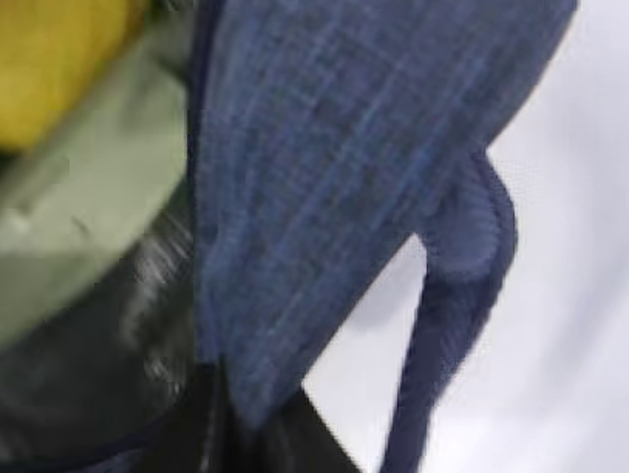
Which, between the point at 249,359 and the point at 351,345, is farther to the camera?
the point at 351,345

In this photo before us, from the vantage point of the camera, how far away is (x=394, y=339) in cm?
30.0

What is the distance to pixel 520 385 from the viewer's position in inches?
11.86

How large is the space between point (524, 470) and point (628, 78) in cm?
16.0

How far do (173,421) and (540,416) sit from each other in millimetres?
235

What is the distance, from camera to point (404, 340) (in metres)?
0.300

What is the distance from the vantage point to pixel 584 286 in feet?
1.008

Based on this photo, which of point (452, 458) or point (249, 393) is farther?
point (452, 458)

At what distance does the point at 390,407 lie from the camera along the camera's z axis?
297mm

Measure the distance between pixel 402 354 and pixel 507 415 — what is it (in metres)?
0.046

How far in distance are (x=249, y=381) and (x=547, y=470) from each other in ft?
0.747

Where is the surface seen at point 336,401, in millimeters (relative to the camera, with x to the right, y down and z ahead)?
(8, 64, 296)

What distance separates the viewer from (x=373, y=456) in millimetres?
294

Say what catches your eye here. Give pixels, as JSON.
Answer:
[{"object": "lunch box", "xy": [42, 221]}]

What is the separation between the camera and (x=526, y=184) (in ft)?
1.019

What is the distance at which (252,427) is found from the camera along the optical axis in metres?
0.100

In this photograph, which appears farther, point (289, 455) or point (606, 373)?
point (606, 373)

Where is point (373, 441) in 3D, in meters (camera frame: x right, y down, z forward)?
(0.022, 0.079, 0.295)
